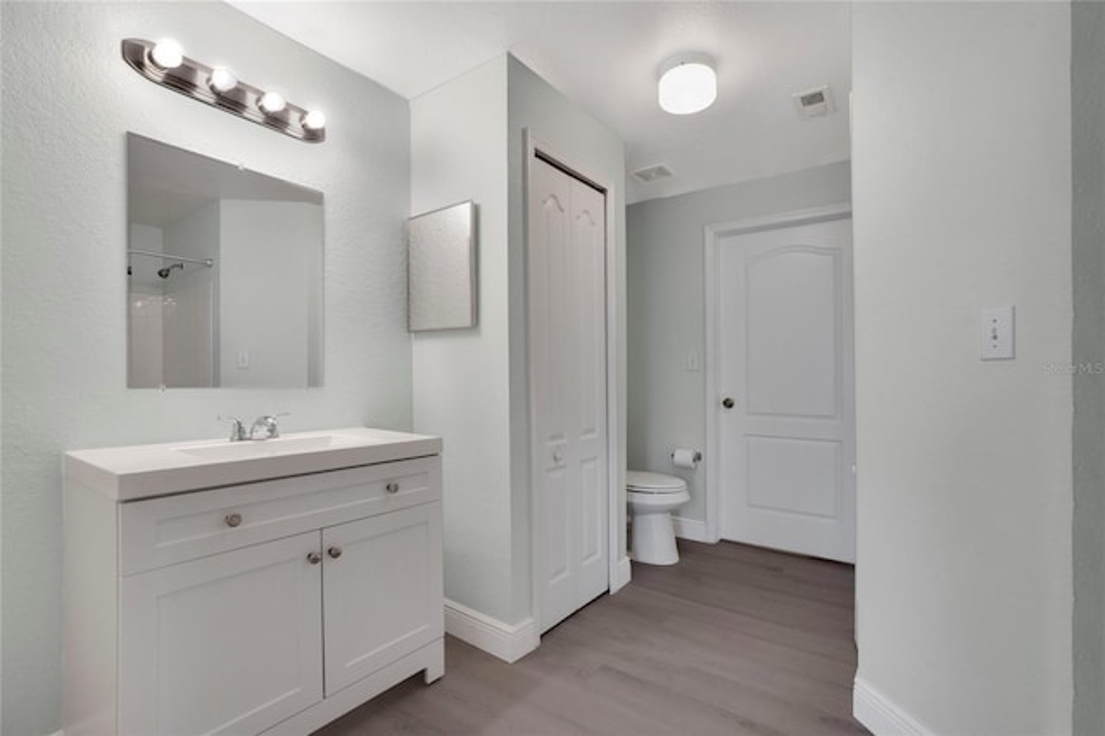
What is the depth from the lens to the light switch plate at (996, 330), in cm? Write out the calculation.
Edges: (998, 306), (998, 361)
True size across the view ≈ 12.5 cm
Apparent size = 361 - 306 = 55 px
Focal length ≈ 540 px
Distance = focal length * true size / apparent size = 540 * 12.5 / 55 = 122.7 cm
